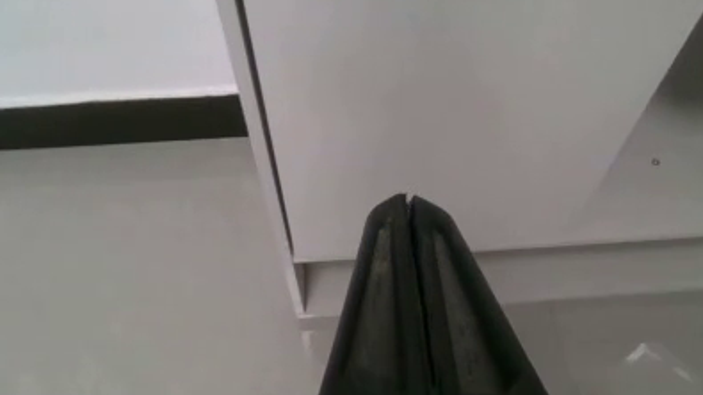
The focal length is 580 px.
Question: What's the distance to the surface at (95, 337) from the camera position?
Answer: about 553 millimetres

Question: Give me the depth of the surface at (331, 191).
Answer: about 394 millimetres

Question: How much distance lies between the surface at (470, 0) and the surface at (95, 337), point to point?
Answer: about 466 millimetres

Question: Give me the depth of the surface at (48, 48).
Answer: about 583 millimetres

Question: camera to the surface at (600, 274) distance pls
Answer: about 576 millimetres

